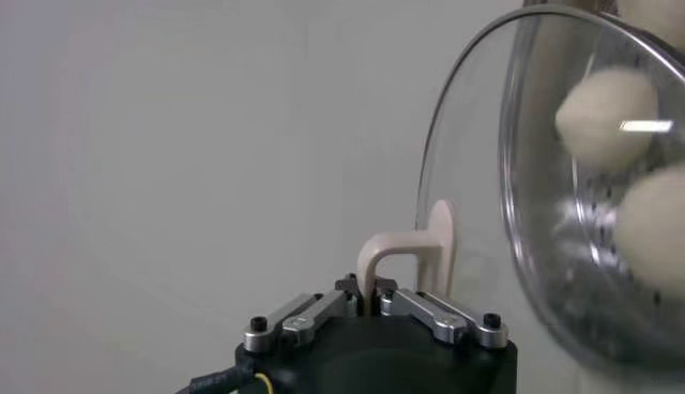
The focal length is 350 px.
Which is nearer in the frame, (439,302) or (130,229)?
(439,302)

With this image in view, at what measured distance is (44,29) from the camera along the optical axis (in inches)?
23.35

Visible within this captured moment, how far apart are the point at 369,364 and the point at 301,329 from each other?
0.036 meters

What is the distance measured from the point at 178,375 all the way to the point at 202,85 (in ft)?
1.762

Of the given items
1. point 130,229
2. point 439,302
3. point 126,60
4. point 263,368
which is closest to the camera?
point 263,368

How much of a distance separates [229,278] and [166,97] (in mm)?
328

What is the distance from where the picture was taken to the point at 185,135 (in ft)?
1.951

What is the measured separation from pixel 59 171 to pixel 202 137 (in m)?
0.288

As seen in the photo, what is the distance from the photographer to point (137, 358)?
66.9cm

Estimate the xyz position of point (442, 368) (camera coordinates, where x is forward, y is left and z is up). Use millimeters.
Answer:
(135, -37, -65)

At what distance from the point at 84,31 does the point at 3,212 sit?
37.3 cm

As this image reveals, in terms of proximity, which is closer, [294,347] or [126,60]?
[294,347]

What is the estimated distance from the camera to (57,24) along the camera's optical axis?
589 millimetres

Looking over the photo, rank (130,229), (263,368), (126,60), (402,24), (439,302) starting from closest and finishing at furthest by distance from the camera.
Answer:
(263,368) → (439,302) → (402,24) → (126,60) → (130,229)

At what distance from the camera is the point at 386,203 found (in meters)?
0.571

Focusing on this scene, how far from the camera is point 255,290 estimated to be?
0.621 metres

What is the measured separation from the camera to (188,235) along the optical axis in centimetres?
62.1

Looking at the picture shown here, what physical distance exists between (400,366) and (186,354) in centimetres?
65.4

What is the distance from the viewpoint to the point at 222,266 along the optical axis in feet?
2.041

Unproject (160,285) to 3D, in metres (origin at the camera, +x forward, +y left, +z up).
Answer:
(0.642, 0.342, -0.156)

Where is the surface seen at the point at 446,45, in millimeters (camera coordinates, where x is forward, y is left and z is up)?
(521, -150, 230)

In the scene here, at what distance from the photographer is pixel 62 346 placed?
0.683 m

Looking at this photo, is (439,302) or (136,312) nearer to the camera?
(439,302)
